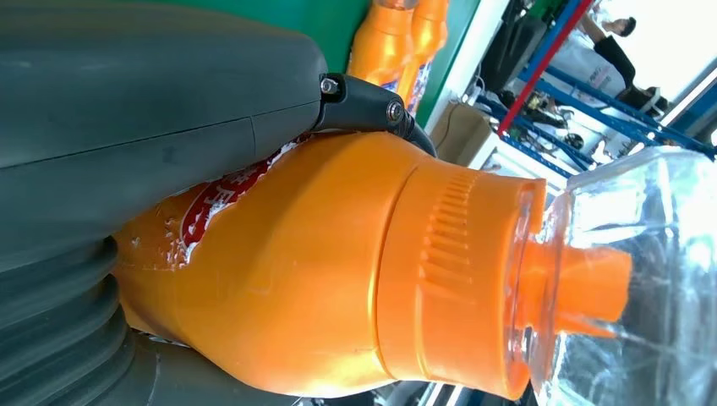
1. How far is pixel <439, 136> from me, looking through this camera?
A) 1134 mm
B) 1760 mm
A
